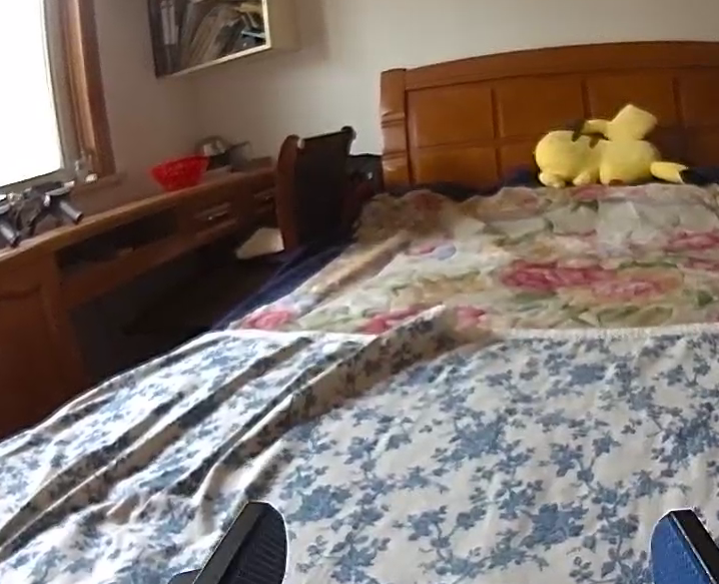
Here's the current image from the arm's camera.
[request] Can you tell how far point 599,231 is from the camera? Answer in meters. Return JSON.
[reply] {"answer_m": 1.52}
[request] Can you tell how far point 111,227 is from the camera? Answer in meters. Return JSON.
[reply] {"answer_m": 1.57}
[request] Can you tell how far point 105,243 is from the camera? Answer in meters. Return JSON.
[reply] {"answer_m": 1.64}
[request] Can you tell how far point 257,129 is from the camera? Answer in meters. Return JSON.
[reply] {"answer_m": 2.49}
[request] Can you tell how far point 321,96 is from the camera? Answer in meters. Return JSON.
[reply] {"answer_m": 2.34}
[request] Can you tell how far point 309,485 is from the camera? Answer in meters. Return JSON.
[reply] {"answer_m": 0.61}
[request] How far from the camera would you say point 386,454 is? Answer in meters. Return JSON.
[reply] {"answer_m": 0.65}
[request] Calculate the distance from point 111,227 to point 257,129. Answer in meters. Return JSON.
[reply] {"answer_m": 1.07}
